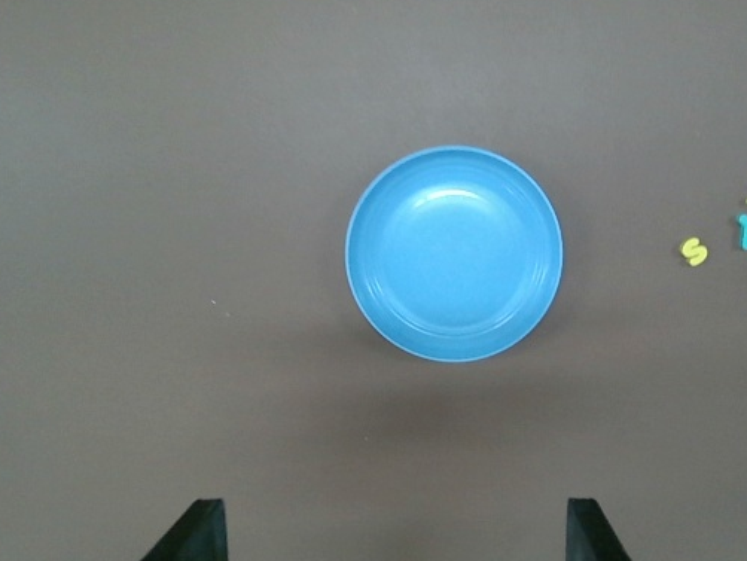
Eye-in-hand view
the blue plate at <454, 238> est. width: 20 centimeters
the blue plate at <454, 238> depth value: 53 centimeters
